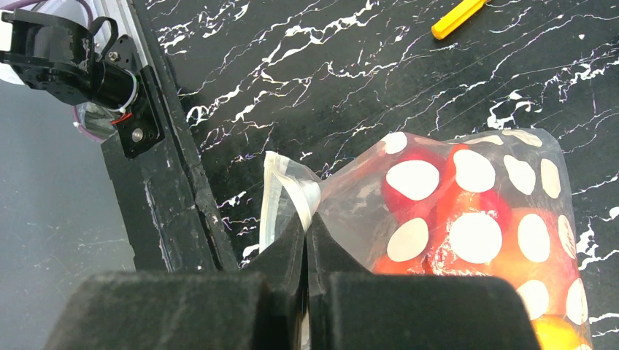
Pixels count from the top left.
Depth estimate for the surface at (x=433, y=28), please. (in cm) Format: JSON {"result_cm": 31.7}
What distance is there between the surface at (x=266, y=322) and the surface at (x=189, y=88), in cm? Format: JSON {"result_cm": 45.1}
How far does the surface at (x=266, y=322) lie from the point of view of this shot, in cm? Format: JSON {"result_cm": 4.4}
